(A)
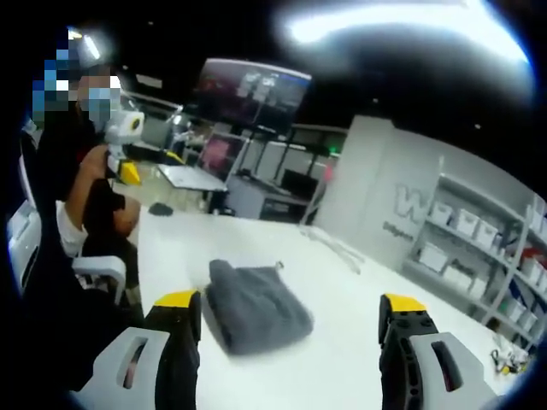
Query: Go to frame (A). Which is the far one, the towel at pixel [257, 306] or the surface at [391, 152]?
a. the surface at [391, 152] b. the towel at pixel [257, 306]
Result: a
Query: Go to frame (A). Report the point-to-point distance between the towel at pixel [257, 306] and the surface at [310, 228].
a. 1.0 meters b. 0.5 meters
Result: a
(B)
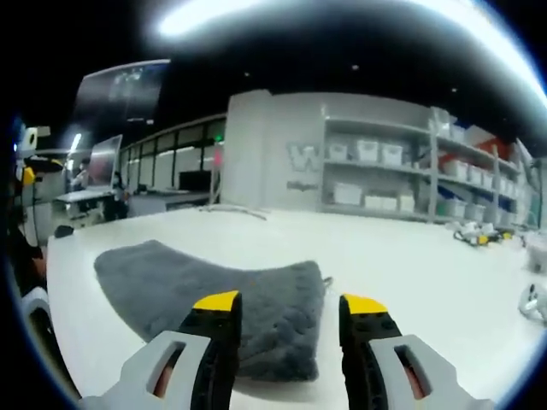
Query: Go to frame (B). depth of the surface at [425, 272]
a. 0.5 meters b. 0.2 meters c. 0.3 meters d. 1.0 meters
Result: c
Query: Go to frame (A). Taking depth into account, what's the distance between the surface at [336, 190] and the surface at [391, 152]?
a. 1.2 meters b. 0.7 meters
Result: a
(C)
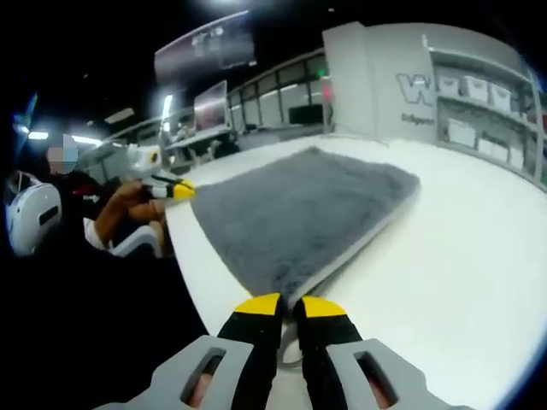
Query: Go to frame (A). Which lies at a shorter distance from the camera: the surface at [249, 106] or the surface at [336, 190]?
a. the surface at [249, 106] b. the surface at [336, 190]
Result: a
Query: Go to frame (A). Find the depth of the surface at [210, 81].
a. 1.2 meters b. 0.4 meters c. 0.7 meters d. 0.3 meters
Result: c
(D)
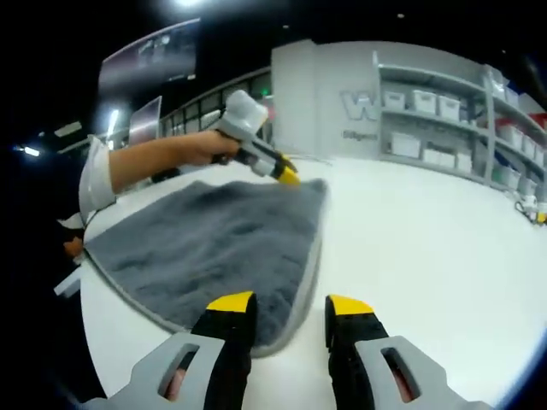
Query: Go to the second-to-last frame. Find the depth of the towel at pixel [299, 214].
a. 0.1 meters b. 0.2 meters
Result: b
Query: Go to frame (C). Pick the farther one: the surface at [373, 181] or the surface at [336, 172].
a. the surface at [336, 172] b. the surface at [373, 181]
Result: a
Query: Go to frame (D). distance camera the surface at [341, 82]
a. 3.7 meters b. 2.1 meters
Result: b
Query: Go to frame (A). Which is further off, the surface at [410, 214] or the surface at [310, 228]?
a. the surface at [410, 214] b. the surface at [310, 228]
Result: a
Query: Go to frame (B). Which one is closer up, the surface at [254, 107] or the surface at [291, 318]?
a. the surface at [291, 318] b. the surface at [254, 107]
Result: a
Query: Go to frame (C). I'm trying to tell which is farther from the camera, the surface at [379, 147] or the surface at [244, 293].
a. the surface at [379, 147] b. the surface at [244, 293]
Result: a
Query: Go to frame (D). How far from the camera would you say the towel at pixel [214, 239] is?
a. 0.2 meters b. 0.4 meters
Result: a
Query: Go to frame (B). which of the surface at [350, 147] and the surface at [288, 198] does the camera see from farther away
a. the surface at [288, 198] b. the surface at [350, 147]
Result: a
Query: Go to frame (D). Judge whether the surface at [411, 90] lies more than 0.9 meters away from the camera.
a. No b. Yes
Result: b
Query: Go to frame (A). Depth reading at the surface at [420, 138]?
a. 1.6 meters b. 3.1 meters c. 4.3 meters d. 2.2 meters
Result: d
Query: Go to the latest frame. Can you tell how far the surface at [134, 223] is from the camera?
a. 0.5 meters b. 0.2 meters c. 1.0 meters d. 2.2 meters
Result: b
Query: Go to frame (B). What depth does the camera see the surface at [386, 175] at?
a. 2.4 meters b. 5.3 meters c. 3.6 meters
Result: a
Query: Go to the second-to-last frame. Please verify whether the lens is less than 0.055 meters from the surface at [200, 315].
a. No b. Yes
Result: a
